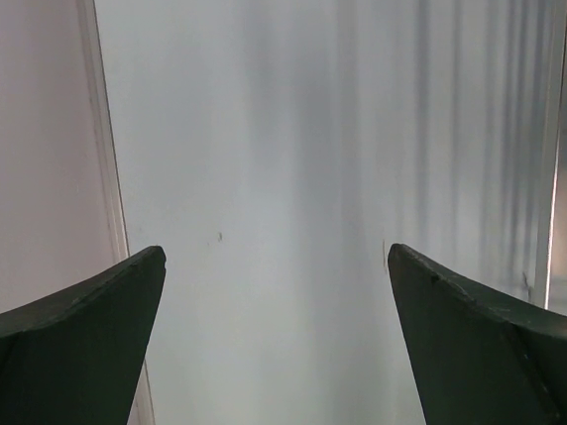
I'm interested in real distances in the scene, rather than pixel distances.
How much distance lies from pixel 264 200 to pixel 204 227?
0.065 m

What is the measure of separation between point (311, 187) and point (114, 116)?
0.202 metres

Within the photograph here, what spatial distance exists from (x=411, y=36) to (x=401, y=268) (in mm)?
183

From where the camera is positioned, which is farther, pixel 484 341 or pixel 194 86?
pixel 194 86

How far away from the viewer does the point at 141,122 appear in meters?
0.344

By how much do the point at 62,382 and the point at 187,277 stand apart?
11.26 inches

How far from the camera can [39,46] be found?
0.351 metres

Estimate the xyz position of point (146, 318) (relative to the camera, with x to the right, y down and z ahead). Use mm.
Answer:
(-46, 35, 128)

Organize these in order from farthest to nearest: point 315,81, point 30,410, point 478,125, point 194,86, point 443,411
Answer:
1. point 194,86
2. point 315,81
3. point 478,125
4. point 443,411
5. point 30,410

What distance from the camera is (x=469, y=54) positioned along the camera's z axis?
240 mm

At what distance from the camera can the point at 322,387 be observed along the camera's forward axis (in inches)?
13.04

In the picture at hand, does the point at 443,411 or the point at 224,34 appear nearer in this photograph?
the point at 443,411

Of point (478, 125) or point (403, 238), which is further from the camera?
point (403, 238)

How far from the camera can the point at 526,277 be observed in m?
0.257

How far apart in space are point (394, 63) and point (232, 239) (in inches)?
7.37

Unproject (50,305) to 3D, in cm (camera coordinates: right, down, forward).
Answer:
(-5.4, 2.1, 8.7)

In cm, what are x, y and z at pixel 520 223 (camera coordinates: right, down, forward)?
(15.5, 0.7, 25.1)

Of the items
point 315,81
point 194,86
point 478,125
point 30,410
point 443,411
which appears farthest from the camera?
point 194,86

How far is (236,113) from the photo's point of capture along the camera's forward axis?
30.7cm

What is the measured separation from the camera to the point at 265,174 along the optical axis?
0.309 metres

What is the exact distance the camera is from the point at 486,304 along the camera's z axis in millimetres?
87

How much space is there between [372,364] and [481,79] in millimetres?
223

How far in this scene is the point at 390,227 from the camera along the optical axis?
0.925 feet
